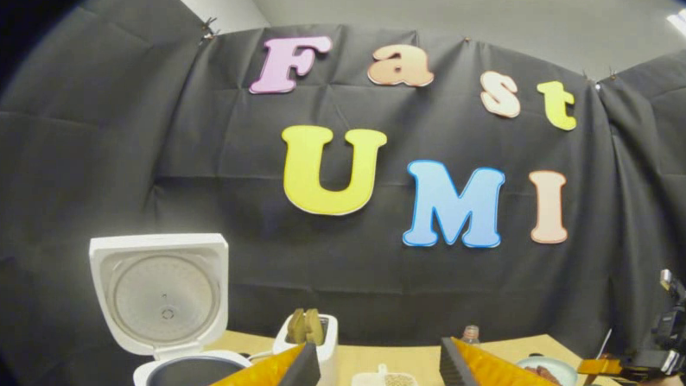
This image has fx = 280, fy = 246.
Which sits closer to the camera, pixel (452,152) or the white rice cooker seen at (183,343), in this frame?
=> white rice cooker seen at (183,343)
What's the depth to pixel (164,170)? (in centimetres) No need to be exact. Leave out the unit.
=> 93
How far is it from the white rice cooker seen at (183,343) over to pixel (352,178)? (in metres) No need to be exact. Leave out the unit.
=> 0.74
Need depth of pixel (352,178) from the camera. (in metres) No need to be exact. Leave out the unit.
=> 0.92
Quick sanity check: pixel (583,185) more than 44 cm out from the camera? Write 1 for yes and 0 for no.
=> 1
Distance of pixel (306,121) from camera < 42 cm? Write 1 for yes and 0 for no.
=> 0
